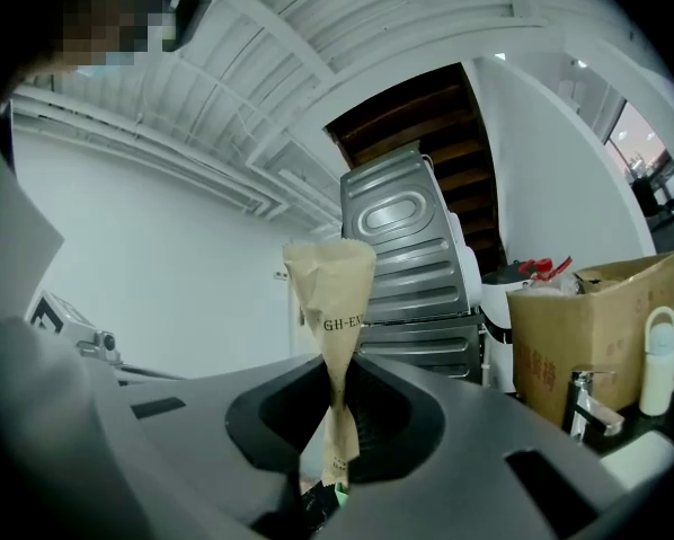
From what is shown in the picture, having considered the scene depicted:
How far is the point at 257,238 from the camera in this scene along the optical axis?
79.63 inches

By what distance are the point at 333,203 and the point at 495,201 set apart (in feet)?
6.045

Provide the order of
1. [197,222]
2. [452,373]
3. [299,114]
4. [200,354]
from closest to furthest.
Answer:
[452,373], [299,114], [200,354], [197,222]

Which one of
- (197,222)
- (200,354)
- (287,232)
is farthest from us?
(287,232)

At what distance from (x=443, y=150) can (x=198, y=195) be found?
8.246 ft

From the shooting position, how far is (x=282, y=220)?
7.856 ft

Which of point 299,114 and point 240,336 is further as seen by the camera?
point 240,336

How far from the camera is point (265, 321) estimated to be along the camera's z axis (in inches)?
74.13

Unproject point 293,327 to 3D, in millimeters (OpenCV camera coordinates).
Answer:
(-578, 765, 2177)

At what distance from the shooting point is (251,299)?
181.8 cm

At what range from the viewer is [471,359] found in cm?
43.8

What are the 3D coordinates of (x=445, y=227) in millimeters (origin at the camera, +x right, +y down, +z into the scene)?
(410, -161, 564)

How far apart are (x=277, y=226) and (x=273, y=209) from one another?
34.7 centimetres

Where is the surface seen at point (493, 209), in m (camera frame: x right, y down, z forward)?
(1.606, -0.623, 1.315)

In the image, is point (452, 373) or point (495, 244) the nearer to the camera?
point (452, 373)

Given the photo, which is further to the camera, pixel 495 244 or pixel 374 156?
pixel 495 244

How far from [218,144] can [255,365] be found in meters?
2.368

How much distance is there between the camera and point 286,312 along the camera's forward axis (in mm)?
2153

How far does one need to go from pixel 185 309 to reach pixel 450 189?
8.970 ft

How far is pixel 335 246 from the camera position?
0.087 metres

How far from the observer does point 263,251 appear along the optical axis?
80.73 inches

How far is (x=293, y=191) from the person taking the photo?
1.765 metres

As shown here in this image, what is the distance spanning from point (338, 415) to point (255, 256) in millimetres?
2127
